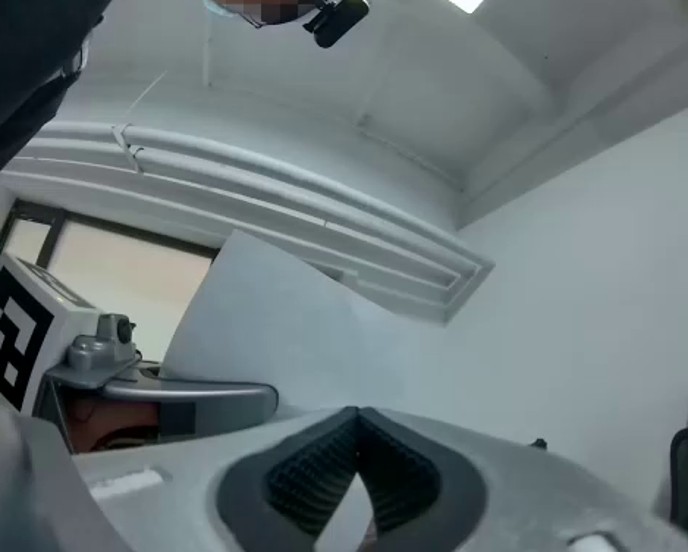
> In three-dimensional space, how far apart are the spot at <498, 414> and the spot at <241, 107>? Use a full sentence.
The segment joining the spot at <498, 414> and the spot at <241, 107> has a length of 10.4 ft.
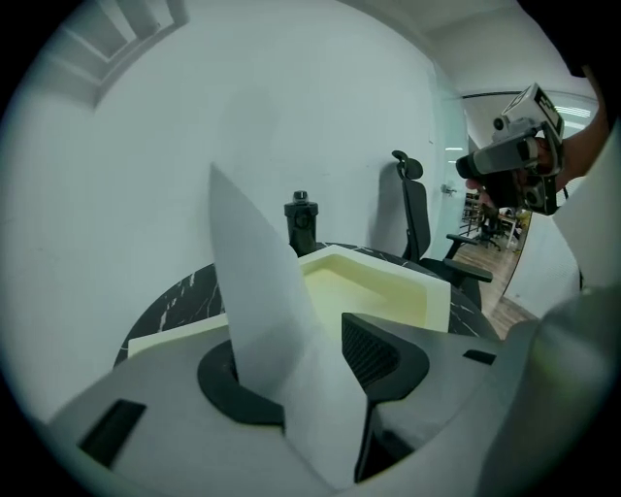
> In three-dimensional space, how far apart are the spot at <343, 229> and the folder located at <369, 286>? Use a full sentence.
The segment joining the spot at <343, 229> and the folder located at <369, 286> has a length of 2.0 ft.
